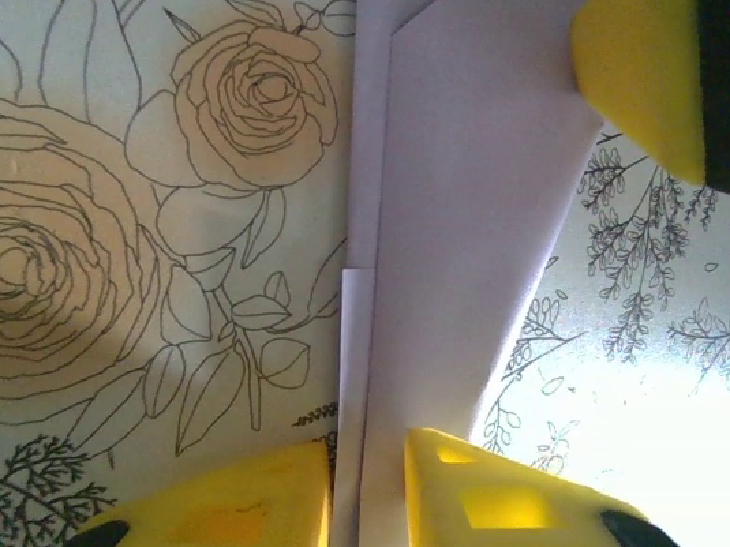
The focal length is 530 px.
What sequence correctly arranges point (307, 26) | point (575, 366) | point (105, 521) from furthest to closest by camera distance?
point (575, 366), point (307, 26), point (105, 521)

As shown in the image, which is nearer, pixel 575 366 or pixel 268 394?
pixel 268 394

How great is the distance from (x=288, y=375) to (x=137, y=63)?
54 millimetres

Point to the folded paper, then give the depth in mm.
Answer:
[459, 180], 98 mm

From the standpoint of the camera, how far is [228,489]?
2.85 inches

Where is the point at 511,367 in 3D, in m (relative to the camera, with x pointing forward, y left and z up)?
(0.112, -0.031, -0.020)

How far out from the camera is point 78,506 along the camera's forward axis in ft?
0.25

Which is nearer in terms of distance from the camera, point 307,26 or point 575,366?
point 307,26

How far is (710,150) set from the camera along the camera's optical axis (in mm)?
73

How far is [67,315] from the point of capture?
2.90 inches

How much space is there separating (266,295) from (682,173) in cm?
6.5

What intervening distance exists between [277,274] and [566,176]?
0.215ft

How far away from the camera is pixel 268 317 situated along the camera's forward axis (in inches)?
3.43

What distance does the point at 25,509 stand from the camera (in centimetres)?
7.4

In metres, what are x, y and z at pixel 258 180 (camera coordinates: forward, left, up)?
(0.084, 0.017, 0.015)

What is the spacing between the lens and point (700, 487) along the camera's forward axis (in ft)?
0.49

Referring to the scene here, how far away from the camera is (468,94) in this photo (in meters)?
0.10

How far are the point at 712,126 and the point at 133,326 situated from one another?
0.09m
